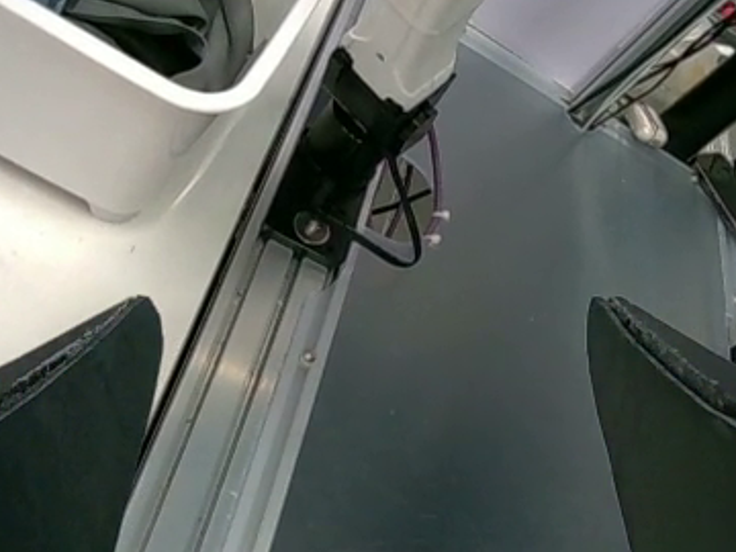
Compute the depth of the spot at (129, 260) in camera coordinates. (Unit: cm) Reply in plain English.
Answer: In camera coordinates, the spot at (129, 260) has a depth of 54.5 centimeters.
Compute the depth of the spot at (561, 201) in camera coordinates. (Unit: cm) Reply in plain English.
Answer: In camera coordinates, the spot at (561, 201) has a depth of 80.8 centimeters.
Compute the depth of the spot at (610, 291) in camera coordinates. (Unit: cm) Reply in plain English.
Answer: In camera coordinates, the spot at (610, 291) has a depth of 77.7 centimeters.
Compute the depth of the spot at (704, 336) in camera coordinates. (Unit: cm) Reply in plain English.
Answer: In camera coordinates, the spot at (704, 336) has a depth of 81.7 centimeters.
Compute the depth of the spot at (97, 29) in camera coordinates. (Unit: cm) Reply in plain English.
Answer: In camera coordinates, the spot at (97, 29) has a depth of 53.7 centimeters.
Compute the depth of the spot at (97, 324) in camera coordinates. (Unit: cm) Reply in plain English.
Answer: In camera coordinates, the spot at (97, 324) has a depth of 13.1 centimeters.
